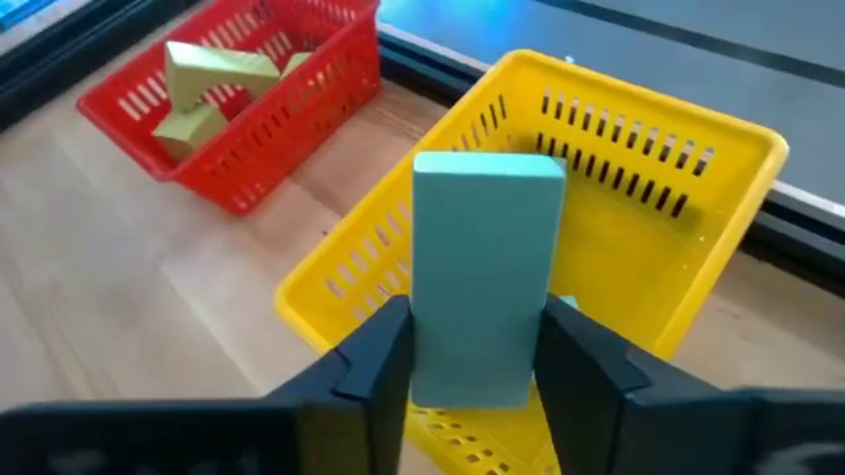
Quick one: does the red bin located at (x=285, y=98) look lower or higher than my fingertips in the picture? Higher
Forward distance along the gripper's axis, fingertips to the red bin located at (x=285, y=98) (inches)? Approx. 5.5 inches
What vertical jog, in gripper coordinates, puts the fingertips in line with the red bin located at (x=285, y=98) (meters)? 0.046 meters up
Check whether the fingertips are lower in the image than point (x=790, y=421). No
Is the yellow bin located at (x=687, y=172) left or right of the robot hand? Right
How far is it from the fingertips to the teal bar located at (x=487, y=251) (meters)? Approx. 0.027 meters
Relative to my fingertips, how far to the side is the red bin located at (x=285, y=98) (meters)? 0.087 meters to the left
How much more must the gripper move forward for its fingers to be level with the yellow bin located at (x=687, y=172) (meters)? Approx. 0.074 meters
